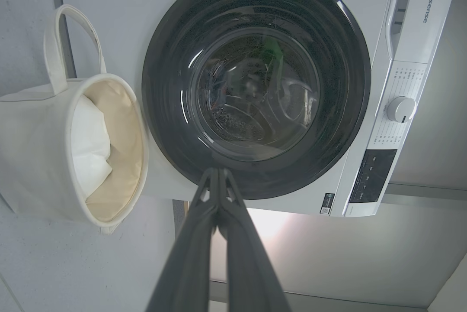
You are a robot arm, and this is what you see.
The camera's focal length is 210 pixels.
1. teleop here, will the white dial fit between the pads at 1 in open? Answer yes or no.
No
2. How far off is the basket from the door (inches)? No need to be exact.
About 17 in
